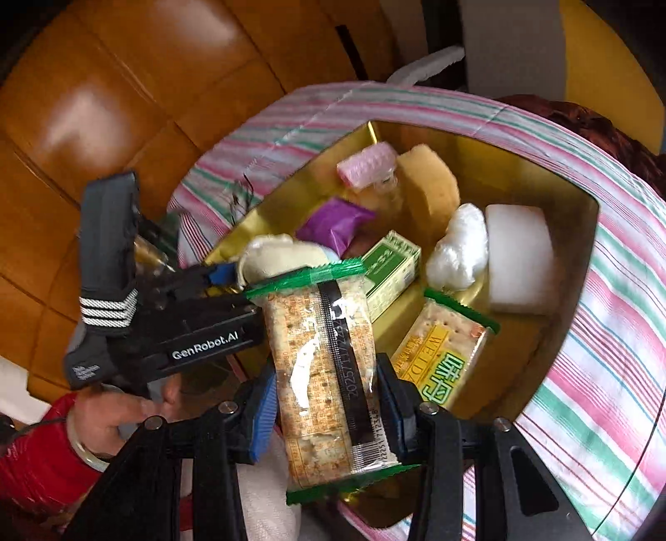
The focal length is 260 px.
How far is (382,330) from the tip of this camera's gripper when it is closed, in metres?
0.080

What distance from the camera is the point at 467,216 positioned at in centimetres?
17.1

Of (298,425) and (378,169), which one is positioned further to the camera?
(378,169)

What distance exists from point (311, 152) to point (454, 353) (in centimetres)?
36.0

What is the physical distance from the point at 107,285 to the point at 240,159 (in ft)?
1.587

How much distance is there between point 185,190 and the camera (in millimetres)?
531

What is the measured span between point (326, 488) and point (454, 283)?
15.5 centimetres

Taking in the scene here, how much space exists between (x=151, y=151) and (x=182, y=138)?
108mm

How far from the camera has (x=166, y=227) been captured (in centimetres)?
46.9

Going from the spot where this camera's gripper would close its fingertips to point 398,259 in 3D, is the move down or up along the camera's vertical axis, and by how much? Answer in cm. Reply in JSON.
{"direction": "up", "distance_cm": 5.8}

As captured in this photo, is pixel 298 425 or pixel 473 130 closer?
pixel 298 425

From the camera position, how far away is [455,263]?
16.2 centimetres

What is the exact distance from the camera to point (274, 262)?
201 millimetres

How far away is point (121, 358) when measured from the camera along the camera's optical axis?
0.091 meters

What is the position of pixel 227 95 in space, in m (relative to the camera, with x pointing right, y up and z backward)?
(-0.321, 0.626, -0.599)

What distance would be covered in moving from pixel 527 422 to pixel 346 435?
0.444 ft

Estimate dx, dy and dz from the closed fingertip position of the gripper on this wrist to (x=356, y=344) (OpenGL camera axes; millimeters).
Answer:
(12, 13, 21)

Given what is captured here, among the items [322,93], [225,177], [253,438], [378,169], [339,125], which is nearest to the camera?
[253,438]

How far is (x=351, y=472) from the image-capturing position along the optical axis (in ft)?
0.282

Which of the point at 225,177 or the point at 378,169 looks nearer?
the point at 378,169

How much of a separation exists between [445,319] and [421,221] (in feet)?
0.354

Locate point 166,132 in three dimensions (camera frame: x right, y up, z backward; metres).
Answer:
(-0.476, 0.467, -0.540)

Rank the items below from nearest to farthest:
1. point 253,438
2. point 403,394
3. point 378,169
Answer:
1. point 253,438
2. point 403,394
3. point 378,169

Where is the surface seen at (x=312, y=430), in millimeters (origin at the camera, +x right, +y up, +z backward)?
(-6, -59, -95)

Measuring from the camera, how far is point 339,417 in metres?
0.097

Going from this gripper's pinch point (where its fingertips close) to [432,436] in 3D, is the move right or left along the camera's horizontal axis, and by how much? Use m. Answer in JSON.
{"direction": "right", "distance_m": 0.032}

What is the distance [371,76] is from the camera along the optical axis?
84.2 cm
